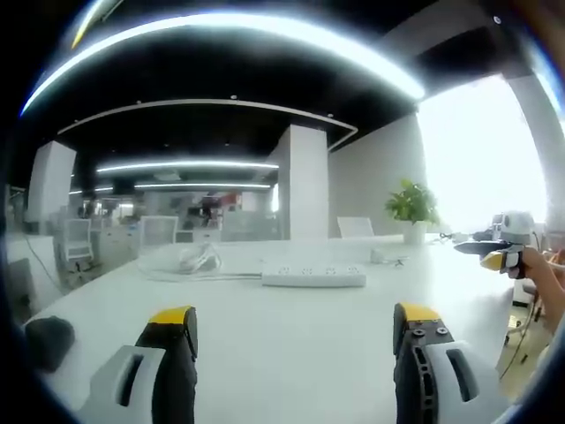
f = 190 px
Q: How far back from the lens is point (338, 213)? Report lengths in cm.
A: 336 centimeters
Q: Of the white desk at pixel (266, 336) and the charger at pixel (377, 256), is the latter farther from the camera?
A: Yes
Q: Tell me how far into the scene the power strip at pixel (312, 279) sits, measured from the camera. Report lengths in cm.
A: 33 centimeters
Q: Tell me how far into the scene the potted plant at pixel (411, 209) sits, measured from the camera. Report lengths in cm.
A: 80 centimeters
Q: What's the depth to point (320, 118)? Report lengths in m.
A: 2.70 meters
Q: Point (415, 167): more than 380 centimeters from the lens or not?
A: No
